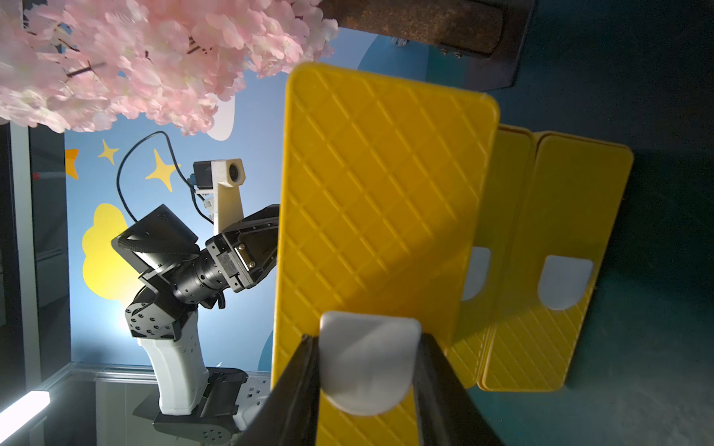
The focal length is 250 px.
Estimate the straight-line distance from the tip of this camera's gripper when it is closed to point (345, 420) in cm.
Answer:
3.2

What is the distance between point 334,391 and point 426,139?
3.37 inches

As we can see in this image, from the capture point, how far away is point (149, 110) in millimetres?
275

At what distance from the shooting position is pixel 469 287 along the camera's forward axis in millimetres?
173

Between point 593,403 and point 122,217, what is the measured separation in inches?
38.28

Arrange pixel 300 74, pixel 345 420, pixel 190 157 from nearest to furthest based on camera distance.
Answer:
pixel 300 74 < pixel 345 420 < pixel 190 157

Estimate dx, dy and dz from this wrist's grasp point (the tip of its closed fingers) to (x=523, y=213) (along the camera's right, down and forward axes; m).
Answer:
(0.108, -0.050, 0.074)

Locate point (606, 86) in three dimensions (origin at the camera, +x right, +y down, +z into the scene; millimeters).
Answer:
(196, -92, 195)

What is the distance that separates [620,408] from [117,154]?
0.997 meters

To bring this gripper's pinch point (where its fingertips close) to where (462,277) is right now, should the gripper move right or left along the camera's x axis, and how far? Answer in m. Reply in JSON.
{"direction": "right", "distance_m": 0.035}

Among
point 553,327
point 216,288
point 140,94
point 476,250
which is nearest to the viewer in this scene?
point 476,250

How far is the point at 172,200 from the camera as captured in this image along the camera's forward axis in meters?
0.715

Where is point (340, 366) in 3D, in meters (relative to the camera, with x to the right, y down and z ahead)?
(-0.005, 0.048, 0.084)

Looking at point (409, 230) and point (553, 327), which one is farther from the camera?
point (553, 327)

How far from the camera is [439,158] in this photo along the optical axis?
0.087 m

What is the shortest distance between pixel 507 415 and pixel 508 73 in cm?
36.1

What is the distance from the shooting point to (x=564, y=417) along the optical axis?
20.2 cm

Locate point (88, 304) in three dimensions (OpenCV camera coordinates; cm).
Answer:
(-76.3, 24.4, 71.1)

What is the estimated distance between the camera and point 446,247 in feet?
0.303

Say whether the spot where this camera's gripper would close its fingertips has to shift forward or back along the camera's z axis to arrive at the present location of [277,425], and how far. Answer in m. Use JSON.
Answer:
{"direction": "back", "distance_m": 0.037}

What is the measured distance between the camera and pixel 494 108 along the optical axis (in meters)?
0.085

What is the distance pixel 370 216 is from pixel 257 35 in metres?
0.283

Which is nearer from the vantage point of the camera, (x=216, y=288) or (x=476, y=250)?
(x=476, y=250)

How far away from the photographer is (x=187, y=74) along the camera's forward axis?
25.0 centimetres

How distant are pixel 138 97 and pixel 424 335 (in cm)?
33.9

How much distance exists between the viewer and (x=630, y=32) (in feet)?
0.596

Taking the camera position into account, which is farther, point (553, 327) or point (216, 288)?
point (216, 288)
